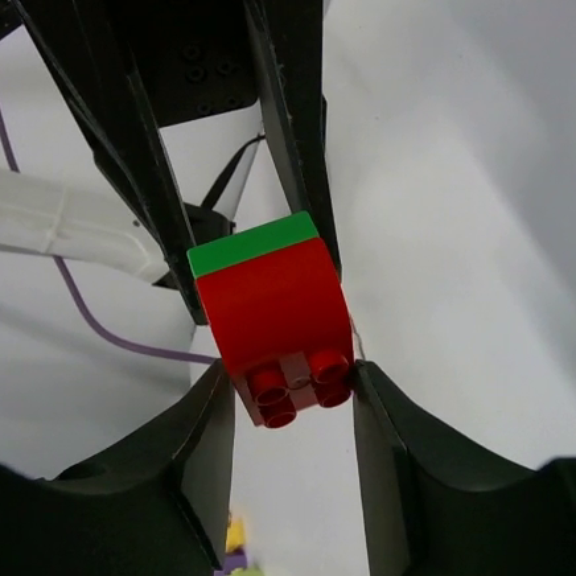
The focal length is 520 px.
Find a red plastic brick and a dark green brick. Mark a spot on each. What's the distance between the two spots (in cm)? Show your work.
Red plastic brick: at (276, 311), depth ≈ 11.8 cm
Dark green brick: at (221, 254), depth ≈ 12.5 cm
Difference across the image ≈ 1.9 cm
Depth difference = 12.5 - 11.8 = 0.7 cm
Distance = √(difference across the image² + depth difference²) = √(1.9² + 0.7²) = 2.0 cm
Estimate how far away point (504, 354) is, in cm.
30.3
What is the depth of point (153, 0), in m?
0.144
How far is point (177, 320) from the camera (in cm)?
112.3
